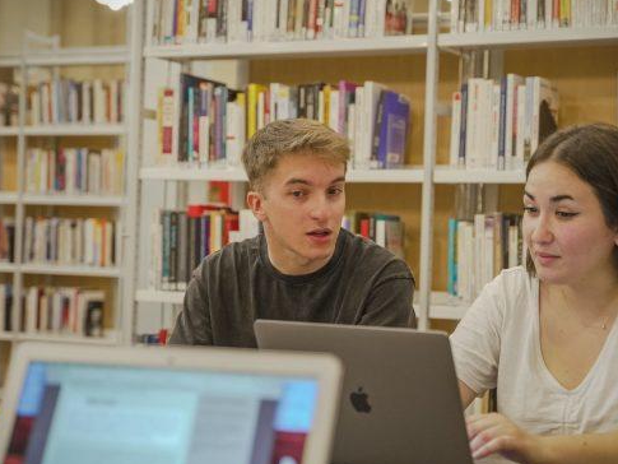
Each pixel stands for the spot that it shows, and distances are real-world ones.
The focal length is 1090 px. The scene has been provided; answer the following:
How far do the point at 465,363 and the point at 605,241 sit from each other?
0.36 meters

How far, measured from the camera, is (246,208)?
3.81m

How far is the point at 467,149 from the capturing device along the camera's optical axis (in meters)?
3.39

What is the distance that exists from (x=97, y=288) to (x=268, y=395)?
5.73 m

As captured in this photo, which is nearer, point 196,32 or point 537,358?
point 537,358

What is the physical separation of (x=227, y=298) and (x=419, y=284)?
113 centimetres

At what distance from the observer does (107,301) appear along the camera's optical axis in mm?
6456

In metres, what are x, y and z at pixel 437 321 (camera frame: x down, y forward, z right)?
(0.31, 3.72, 0.44)

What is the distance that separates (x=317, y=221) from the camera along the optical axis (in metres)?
2.36

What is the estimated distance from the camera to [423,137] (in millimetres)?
3701

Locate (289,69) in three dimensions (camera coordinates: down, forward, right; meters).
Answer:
(-0.58, 3.95, -0.07)

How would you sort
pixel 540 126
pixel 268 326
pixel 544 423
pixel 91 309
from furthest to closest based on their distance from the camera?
pixel 91 309 → pixel 540 126 → pixel 544 423 → pixel 268 326

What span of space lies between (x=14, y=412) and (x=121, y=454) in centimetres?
14

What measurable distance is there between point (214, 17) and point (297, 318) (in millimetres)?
1709

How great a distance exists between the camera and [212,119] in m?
3.76

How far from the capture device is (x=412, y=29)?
12.2ft

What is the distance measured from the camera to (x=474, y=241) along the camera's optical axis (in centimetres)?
338

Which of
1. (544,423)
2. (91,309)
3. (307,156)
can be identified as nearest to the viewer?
(544,423)

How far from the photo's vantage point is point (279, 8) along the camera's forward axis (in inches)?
144

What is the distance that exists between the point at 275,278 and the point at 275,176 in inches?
9.1

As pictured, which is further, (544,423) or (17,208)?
(17,208)

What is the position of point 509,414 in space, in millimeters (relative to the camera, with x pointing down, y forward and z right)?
(346, 2056, 379)
